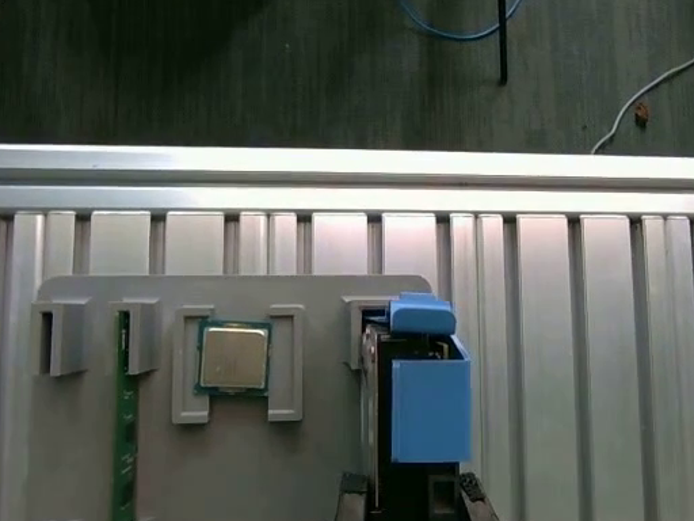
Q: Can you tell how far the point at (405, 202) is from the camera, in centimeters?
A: Its depth is about 30.6 cm.
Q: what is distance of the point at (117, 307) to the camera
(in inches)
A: The point at (117, 307) sits about 10.4 in away.
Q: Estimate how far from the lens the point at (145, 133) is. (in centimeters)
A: Around 113.2 cm.
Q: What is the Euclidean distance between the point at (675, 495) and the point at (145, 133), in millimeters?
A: About 1107 mm.
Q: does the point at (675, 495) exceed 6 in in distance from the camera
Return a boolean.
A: true
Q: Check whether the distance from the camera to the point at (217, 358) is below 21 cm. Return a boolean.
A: false
